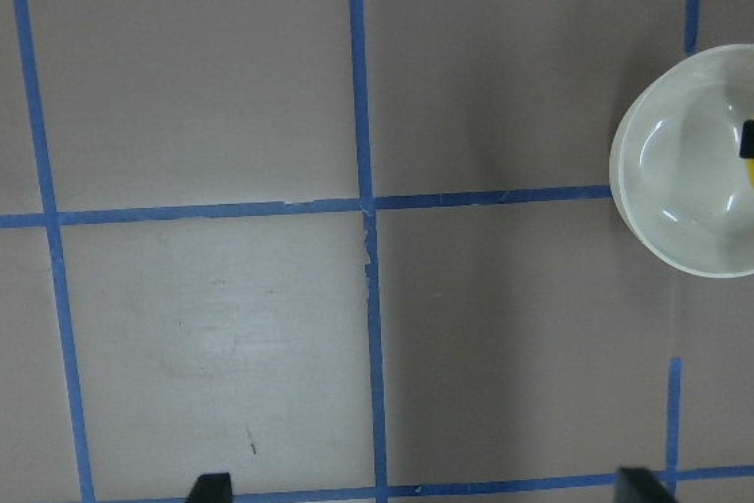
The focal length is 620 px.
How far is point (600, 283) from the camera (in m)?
0.48
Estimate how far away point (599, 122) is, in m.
0.46
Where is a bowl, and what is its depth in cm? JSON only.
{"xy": [684, 196], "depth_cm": 46.9}
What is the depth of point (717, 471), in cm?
51.4
